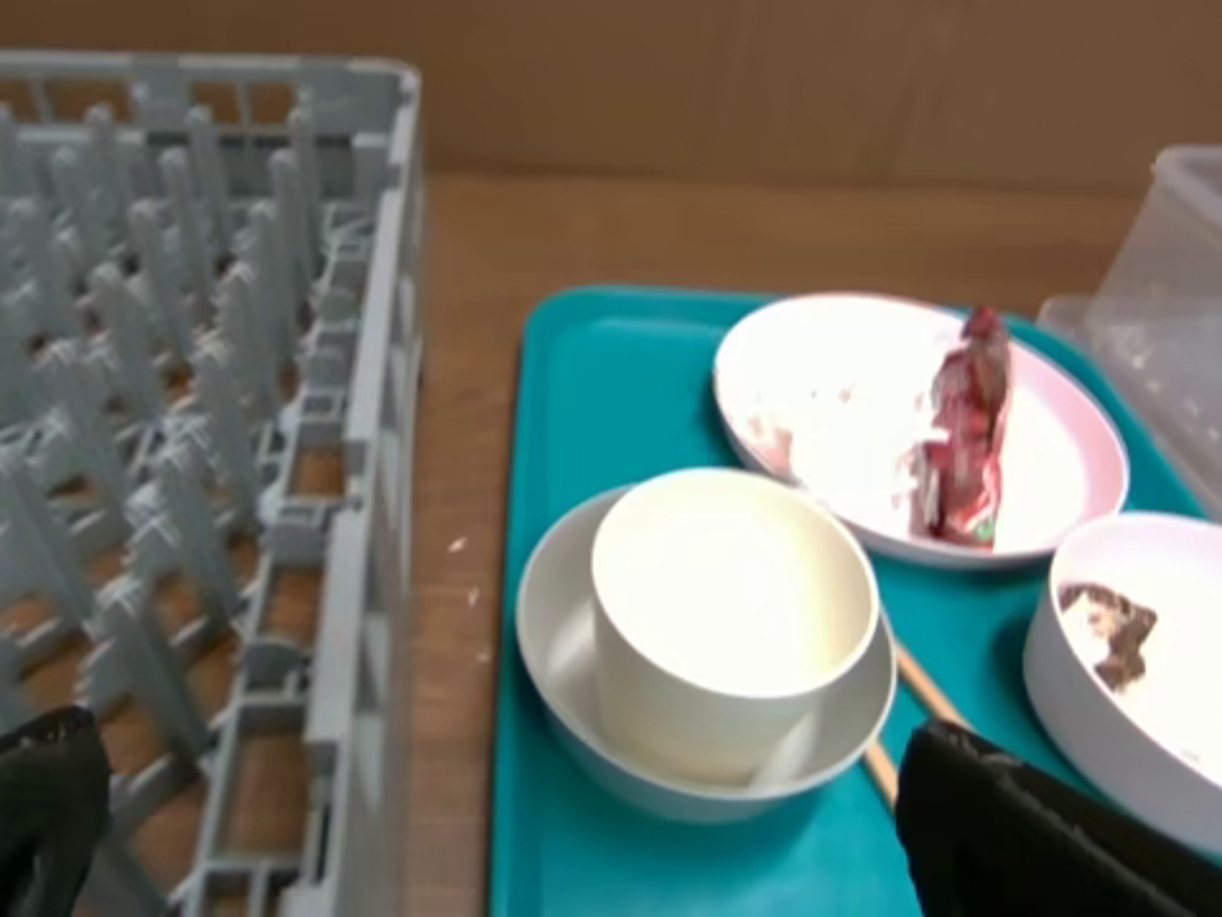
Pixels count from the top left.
[request] From this vantage point, how far off is the teal tray? Give it in inches.
[reply] about 16.5 inches
[request] teleop here, will the cup fit between the pads at 4 inches open? (Y/N)
[reply] Y
[request] Between the cup and the chopstick at column 925, row 691, which is nearer the lens?
[reply] the cup
[request] Depth estimate for the white dish at column 828, row 345, please. Give it in inches.
[reply] about 17.5 inches
